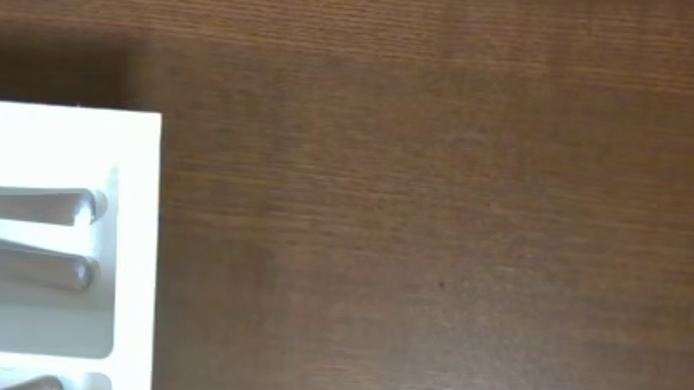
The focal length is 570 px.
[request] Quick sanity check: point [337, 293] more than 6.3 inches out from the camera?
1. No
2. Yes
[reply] 2. Yes
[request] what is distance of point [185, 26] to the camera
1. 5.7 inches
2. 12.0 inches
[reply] 2. 12.0 inches
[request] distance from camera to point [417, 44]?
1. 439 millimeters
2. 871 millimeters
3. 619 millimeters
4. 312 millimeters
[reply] 4. 312 millimeters
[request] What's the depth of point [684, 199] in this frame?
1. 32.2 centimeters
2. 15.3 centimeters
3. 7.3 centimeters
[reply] 1. 32.2 centimeters
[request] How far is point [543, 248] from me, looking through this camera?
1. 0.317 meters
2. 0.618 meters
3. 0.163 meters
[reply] 1. 0.317 meters
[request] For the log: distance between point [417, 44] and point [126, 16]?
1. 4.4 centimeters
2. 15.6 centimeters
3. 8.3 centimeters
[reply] 2. 15.6 centimeters
